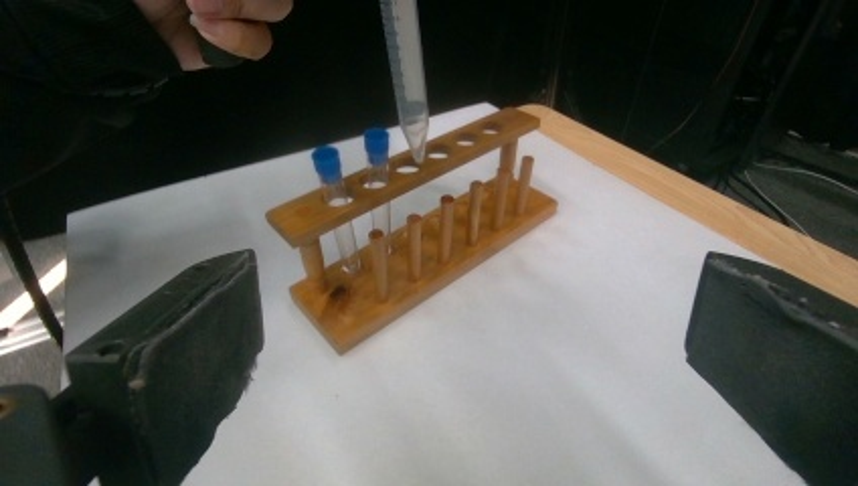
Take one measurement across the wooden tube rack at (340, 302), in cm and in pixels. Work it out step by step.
True span ≈ 20.5 cm
Opposite edges: (292, 286), (528, 185)
Span in the image = √((528 - 292)² + (286 - 185)²) = 257 px
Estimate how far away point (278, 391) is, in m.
0.28
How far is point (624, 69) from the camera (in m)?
1.39
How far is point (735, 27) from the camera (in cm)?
116.7
